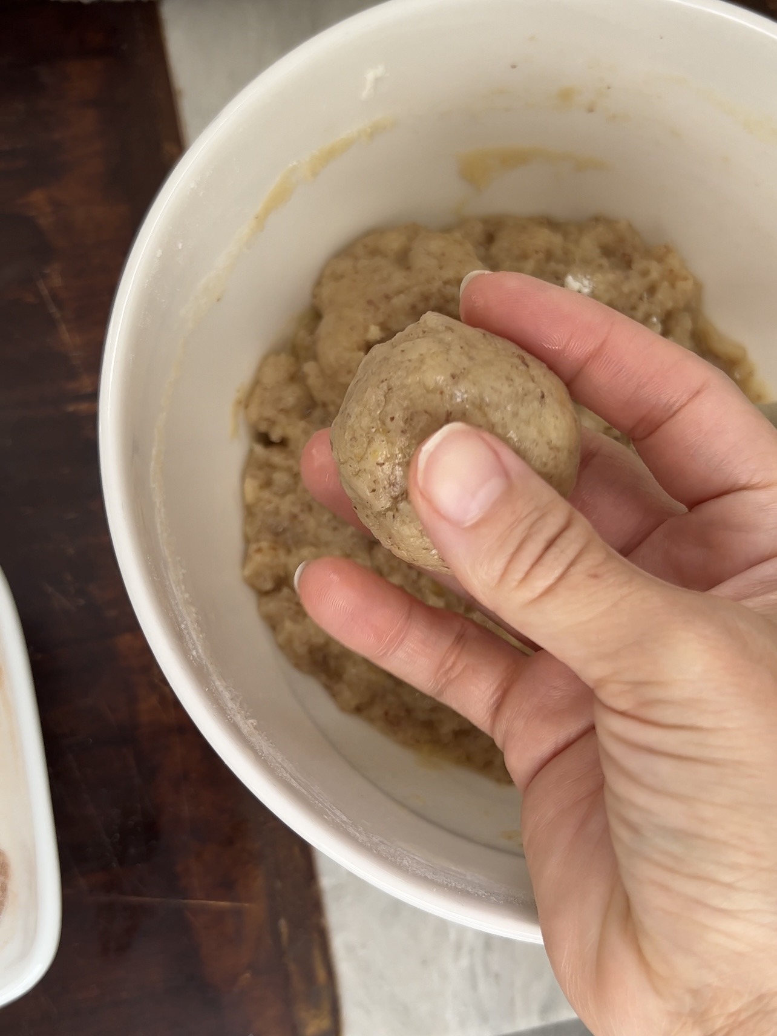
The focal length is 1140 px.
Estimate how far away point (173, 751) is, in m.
0.257
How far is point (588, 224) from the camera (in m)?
0.260
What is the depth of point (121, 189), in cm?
25.8
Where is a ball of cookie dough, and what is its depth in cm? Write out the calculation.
Pixel: (435, 400)
Opposite edges: (337, 466), (551, 371)
Apparent span = sqrt((551 - 337)**2 + (466 - 371)**2) = 234 px
True span ~ 3.8 cm
Distance = focal length * true span / apparent span = 1140 * 3.8 / 234 = 18.5 cm
